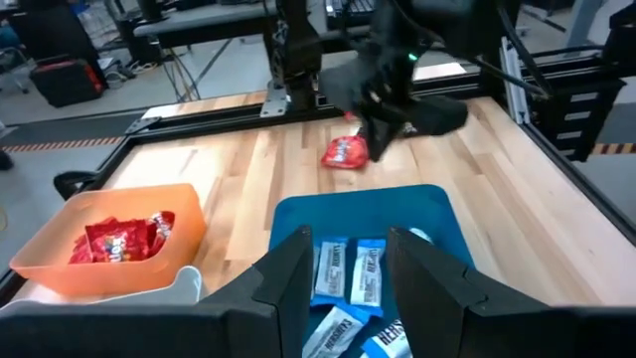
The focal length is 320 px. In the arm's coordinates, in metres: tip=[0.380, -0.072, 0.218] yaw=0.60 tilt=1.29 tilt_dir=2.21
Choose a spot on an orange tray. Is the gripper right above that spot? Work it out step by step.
Orange tray: at (100, 278)
Going straight down, the gripper lands: below the image
Offset right in the image ≈ -0.273 m
Offset up in the image ≈ 0.136 m
Image right, in the arm's axes = (cos(yaw), sin(yaw)) = (cos(0.60), sin(0.60)) = (0.825, 0.565)
Image up, in the arm's axes = (-sin(yaw), cos(yaw)) = (-0.565, 0.825)
Move = offset right × image right + offset up × image up = -0.273 × (0.825, 0.565) + 0.136 × (-0.565, 0.825) = (-0.302, -0.042) m
New position = tip + move = (0.380, -0.072) + (-0.302, -0.042) = (0.078, -0.114) m
Length of the move = √((-0.302)² + (-0.042)²) = 0.305 m
Lined up (within 0.02 m)? 0.305 ≥ 0.02, so no
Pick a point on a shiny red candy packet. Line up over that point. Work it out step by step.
Shiny red candy packet: at (345, 155)
Going straight down, the gripper lands: below the image
Offset right in the image ≈ 0.002 m
Offset up in the image ≈ 0.366 m
Image right, in the arm's axes = (cos(yaw), sin(yaw)) = (cos(0.60), sin(0.60)) = (0.825, 0.565)
Image up, in the arm's axes = (-sin(yaw), cos(yaw)) = (-0.565, 0.825)
Move = offset right × image right + offset up × image up = 0.002 × (0.825, 0.565) + 0.366 × (-0.565, 0.825) = (-0.205, 0.303) m
New position = tip + move = (0.380, -0.072) + (-0.205, 0.303) = (0.175, 0.231) m
Length of the move = √((-0.205)² + 0.303²) = 0.366 m
Already lined up (within 0.02 m)? 0.366 ≥ 0.02, so no
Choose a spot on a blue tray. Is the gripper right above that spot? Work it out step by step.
Blue tray: at (356, 215)
Going straight down, the gripper lands: below the image
Offset right in the image ≈ 0.007 m
Offset up in the image ≈ 0.201 m
Image right, in the arm's axes = (cos(yaw), sin(yaw)) = (cos(0.60), sin(0.60)) = (0.825, 0.565)
Image up, in the arm's axes = (-sin(yaw), cos(yaw)) = (-0.565, 0.825)
Move = offset right × image right + offset up × image up = 0.007 × (0.825, 0.565) + 0.201 × (-0.565, 0.825) = (-0.108, 0.170) m
New position = tip + move = (0.380, -0.072) + (-0.108, 0.170) = (0.272, 0.098) m
Length of the move = √((-0.108)² + 0.170²) = 0.201 m
Lined up (within 0.02 m)? 0.201 ≥ 0.02, so no
